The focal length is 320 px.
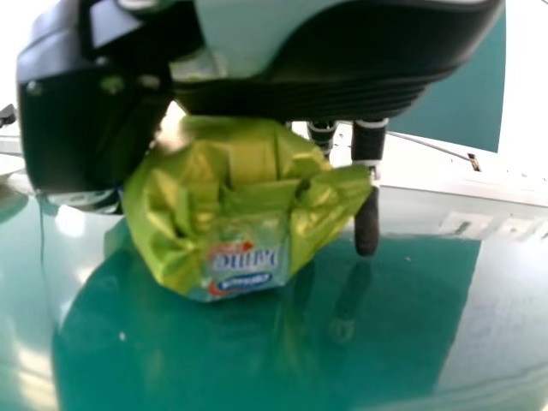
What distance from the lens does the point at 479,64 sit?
0.62m

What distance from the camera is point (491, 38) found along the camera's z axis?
604 mm

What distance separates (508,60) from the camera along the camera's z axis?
626 millimetres

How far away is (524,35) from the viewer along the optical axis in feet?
2.02

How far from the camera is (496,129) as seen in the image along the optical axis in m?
0.66
